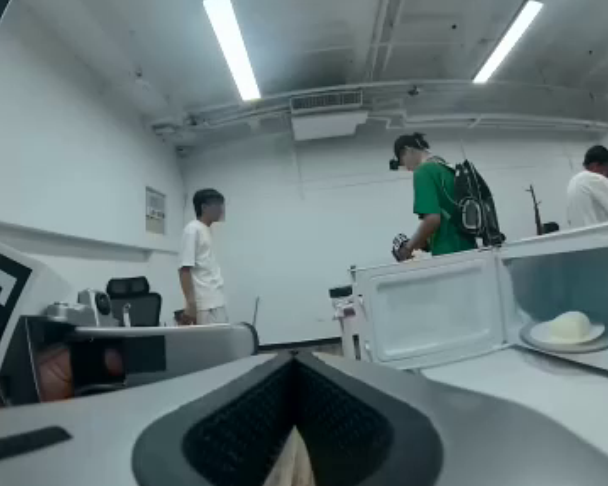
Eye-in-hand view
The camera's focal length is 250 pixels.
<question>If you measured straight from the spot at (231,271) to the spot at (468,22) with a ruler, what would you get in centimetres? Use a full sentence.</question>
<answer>The vector from the spot at (231,271) to the spot at (468,22) has a length of 449 cm.</answer>
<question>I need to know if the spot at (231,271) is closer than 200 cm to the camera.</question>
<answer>no</answer>
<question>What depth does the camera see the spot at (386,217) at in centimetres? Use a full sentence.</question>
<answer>The spot at (386,217) has a depth from the camera of 338 cm.</answer>
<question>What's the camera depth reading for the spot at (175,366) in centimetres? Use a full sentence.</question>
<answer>Relative to the camera, the spot at (175,366) sits at a depth of 12 cm.</answer>
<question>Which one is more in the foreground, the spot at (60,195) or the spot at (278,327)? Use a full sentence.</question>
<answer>Weighing the spot at (60,195) against the spot at (278,327) for camera distance, the nearer is the spot at (60,195).</answer>
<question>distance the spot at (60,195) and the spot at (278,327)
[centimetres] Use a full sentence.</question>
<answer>The vector from the spot at (60,195) to the spot at (278,327) has a length of 283 cm.</answer>
